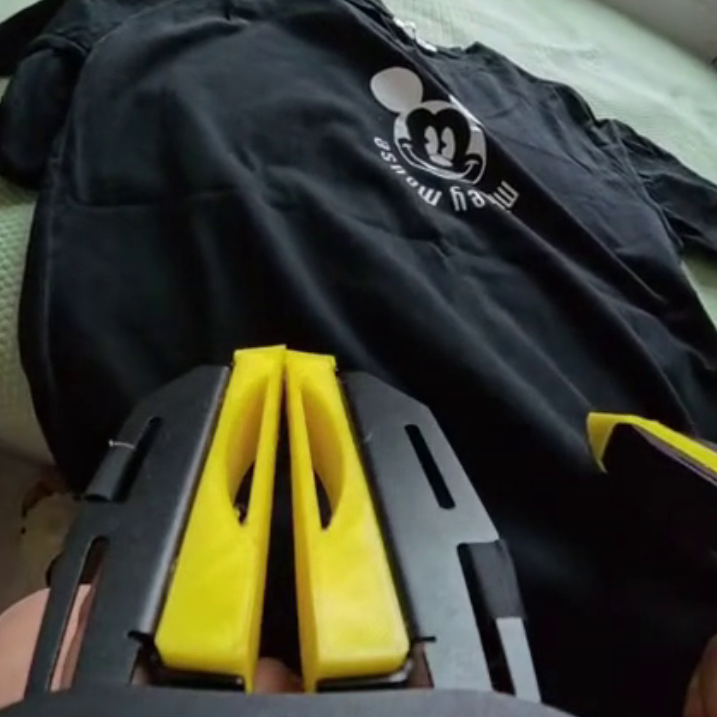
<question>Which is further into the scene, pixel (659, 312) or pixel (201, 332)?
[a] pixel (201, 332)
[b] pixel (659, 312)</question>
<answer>b</answer>
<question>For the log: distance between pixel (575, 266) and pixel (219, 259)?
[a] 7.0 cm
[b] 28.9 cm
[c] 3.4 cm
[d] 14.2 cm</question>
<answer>b</answer>
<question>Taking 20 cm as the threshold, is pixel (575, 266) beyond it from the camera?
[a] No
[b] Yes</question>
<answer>b</answer>
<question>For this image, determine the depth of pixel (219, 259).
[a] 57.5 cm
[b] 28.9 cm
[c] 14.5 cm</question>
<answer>b</answer>
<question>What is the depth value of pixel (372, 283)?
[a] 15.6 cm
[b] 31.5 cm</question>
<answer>b</answer>
